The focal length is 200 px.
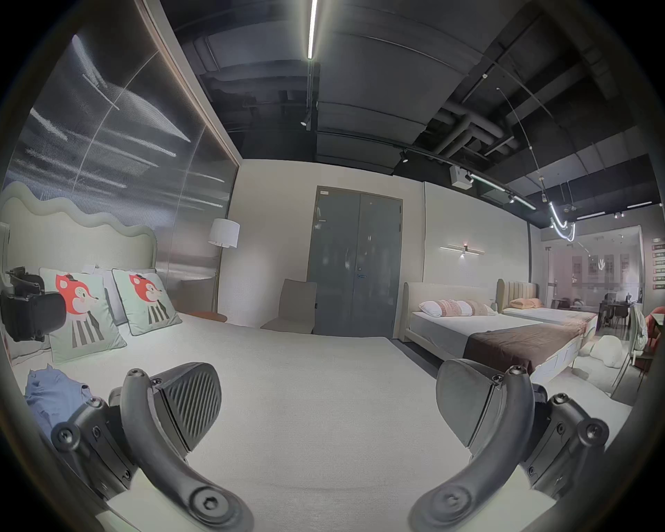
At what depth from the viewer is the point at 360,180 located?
10.102ft

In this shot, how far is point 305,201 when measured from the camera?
2969mm

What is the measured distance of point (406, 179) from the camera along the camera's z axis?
3174 millimetres

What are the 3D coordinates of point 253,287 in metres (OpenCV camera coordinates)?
(-1.181, 0.305, 2.777)

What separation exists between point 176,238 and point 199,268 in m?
0.624

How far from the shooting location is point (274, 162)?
2.952 m

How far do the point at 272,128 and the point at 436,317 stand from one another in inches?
164.01

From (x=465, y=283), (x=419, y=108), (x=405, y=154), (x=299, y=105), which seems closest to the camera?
(x=419, y=108)

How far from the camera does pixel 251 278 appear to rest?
109.52 inches

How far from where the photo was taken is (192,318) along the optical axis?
117.5 centimetres

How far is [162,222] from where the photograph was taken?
137.4cm

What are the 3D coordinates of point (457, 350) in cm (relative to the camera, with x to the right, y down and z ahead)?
(123.7, 82.3, 158.5)

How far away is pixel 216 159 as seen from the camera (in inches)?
84.15

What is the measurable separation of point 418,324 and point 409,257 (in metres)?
1.119

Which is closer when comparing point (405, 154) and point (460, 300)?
point (405, 154)

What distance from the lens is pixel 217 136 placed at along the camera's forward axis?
1971mm

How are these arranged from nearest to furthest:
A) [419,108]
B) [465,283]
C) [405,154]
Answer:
1. [419,108]
2. [405,154]
3. [465,283]

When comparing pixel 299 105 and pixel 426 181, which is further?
pixel 426 181

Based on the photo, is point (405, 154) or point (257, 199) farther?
point (257, 199)

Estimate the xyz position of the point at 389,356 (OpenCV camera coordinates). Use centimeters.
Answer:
(31.8, 50.2, 100.3)

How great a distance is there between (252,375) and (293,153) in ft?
11.049

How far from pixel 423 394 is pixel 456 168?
13.450 ft

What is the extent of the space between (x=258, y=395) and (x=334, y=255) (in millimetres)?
2541
